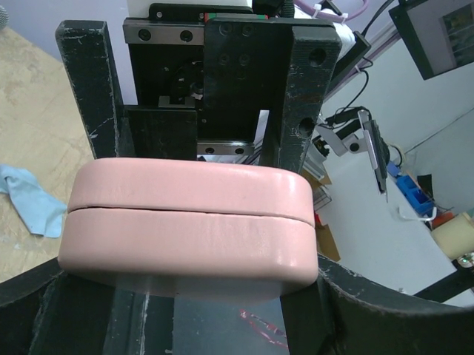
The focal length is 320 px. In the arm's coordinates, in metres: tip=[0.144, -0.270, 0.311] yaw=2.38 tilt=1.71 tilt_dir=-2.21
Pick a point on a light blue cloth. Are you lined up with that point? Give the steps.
Light blue cloth: at (9, 180)
Where the gripper would land if lowered straight down: below the image
Gap right in the image ≈ -0.106 m
Gap up in the image ≈ 0.225 m
Image right, in the arm's axes = (cos(yaw), sin(yaw)) = (cos(2.38), sin(2.38)) = (-0.724, 0.690)
Image up, in the arm's axes = (-sin(yaw), cos(yaw)) = (-0.690, -0.724)
Move = gap right × image right + gap up × image up = -0.106 × (-0.724, 0.690) + 0.225 × (-0.690, -0.724) = (-0.079, -0.236) m
New position = tip + move = (0.144, -0.270) + (-0.079, -0.236) = (0.065, -0.506) m
Length of the move = √((-0.079)² + (-0.236)²) = 0.249 m
Lined up (within 0.02 m)? 0.249 ≥ 0.02, so no
